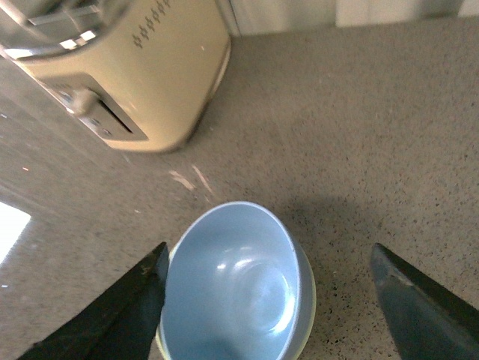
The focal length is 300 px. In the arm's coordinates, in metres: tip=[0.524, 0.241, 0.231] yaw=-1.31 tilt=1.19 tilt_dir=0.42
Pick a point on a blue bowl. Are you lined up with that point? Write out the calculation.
Blue bowl: at (240, 301)
Where the gripper would land if it went straight down: (329, 338)
Offset right in the image ≈ -0.075 m
Offset up in the image ≈ 0.033 m
Image right, in the arm's axes = (cos(yaw), sin(yaw)) = (cos(-1.31), sin(-1.31)) = (0.258, -0.966)
Image up, in the arm's axes = (-sin(yaw), cos(yaw)) = (0.966, 0.258)
Move = offset right · image right + offset up · image up = -0.075 · (0.258, -0.966) + 0.033 · (0.966, 0.258) = (0.013, 0.081) m
Goal = tip + move = (0.524, 0.241) + (0.013, 0.081) = (0.537, 0.322) m
Distance to move = √(0.013² + 0.081²) = 0.082 m
Lined up (within 0.02 m)? 0.082 ≥ 0.02, so no
